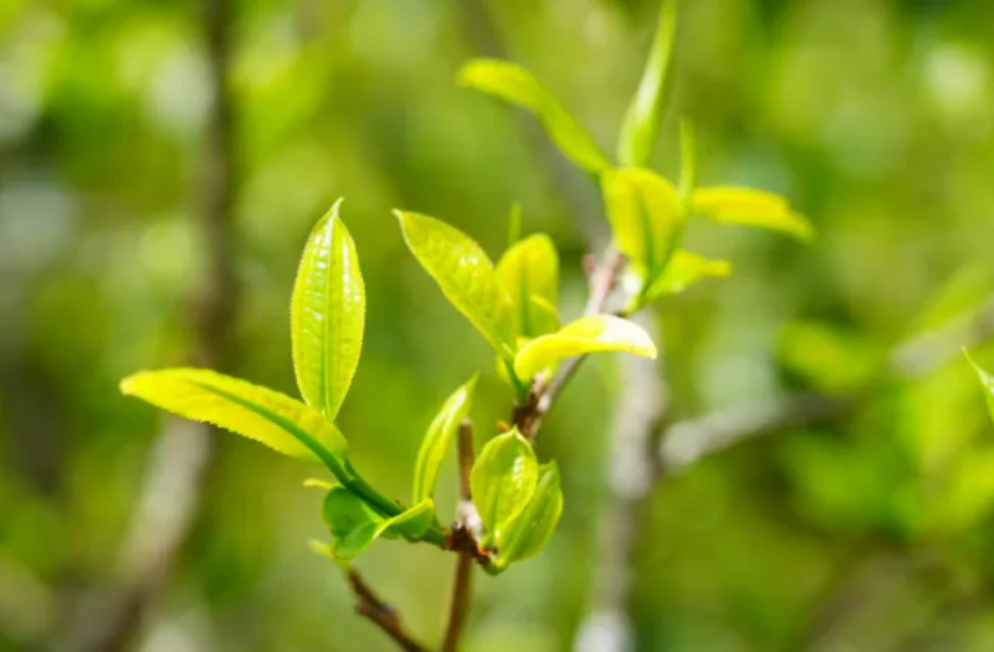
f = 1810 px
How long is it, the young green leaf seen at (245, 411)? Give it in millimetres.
close to 42 mm
